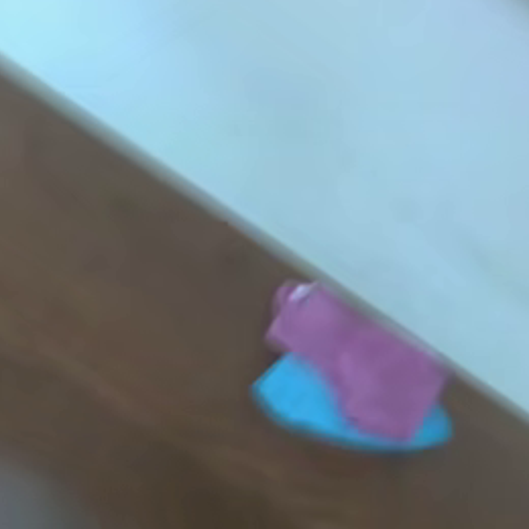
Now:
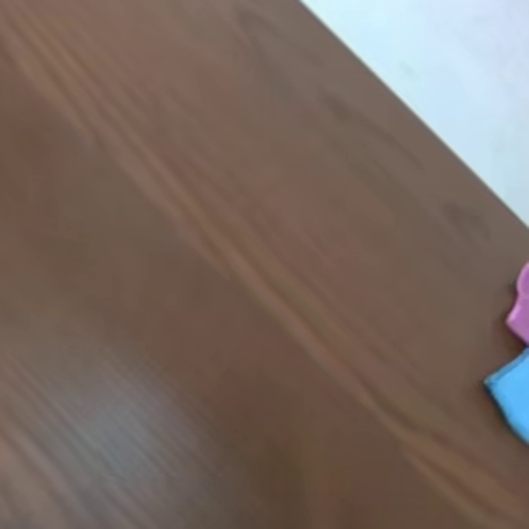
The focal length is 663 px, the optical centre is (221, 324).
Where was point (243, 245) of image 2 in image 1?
[54, 337]
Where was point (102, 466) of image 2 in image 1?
out of view
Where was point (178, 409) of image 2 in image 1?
[24, 469]
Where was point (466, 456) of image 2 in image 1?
[243, 444]
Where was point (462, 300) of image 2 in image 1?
[233, 329]
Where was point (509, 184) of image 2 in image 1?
[267, 222]
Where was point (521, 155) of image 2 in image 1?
[269, 200]
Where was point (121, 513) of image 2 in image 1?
out of view
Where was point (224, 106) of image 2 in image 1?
[24, 229]
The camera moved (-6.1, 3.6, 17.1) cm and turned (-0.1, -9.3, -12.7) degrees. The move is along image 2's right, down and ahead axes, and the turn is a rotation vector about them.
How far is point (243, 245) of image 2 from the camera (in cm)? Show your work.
Match in image 1: (54, 337)
Lens distortion: small
Corrected for the turn = (54, 337) rotated by (0.1, 9.3, 12.7) degrees = (165, 311)
Disparity in x = 165 − 243 = -78 px
Pixels from centre = 165 − 221 = -56 px
Depth = (focal length × move right − pixels from centre × move ahead) / disparity = (663 × (-6.1) − (-56) × 17.1) / (-78) = (-4044.3 − (-957.6)) / (-78) = -3086.7 / (-78) = 39.6 cm
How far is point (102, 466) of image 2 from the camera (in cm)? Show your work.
Match in image 1: out of view, so can't triangulate
Depth by eye ≈ 27.8 cm
